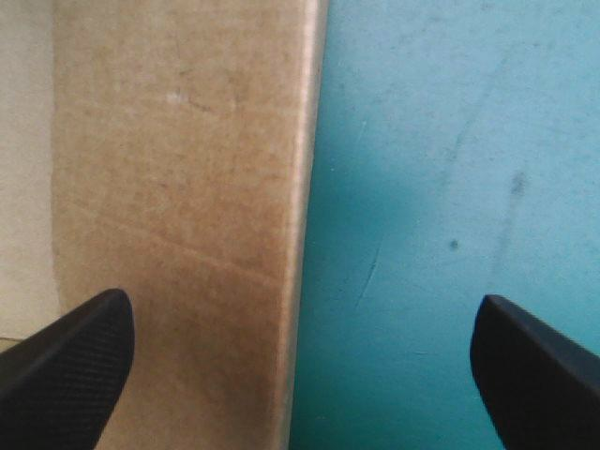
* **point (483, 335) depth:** 116 mm
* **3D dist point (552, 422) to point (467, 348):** 135 mm
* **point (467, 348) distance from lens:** 216 mm
